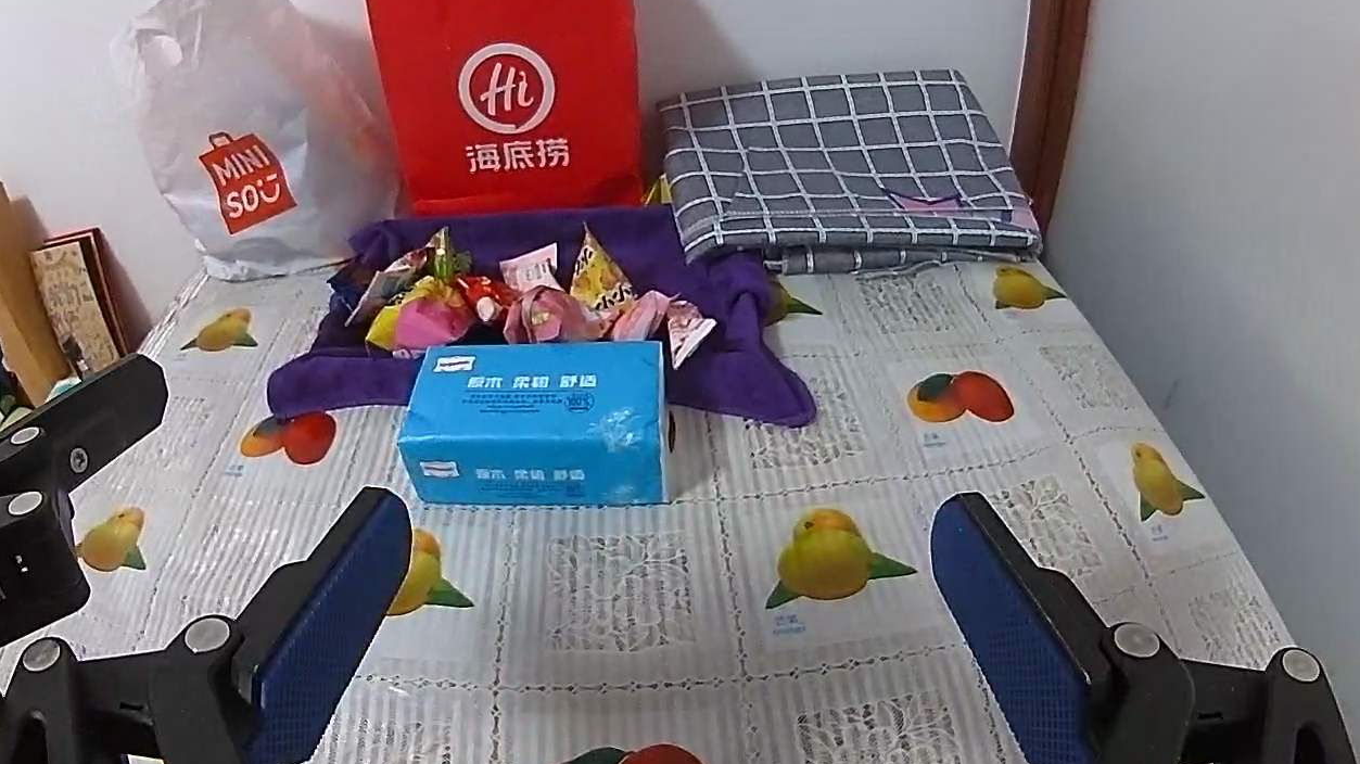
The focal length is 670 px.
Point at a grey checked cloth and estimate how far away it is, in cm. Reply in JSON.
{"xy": [854, 170], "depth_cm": 61.6}
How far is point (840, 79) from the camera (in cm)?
66.8
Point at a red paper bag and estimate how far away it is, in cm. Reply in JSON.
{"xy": [505, 53], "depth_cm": 52.6}
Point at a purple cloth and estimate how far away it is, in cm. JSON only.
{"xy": [734, 372], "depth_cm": 44.0}
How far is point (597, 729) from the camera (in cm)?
27.6
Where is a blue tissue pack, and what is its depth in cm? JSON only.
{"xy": [505, 425], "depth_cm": 36.4}
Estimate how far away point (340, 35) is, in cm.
61.7
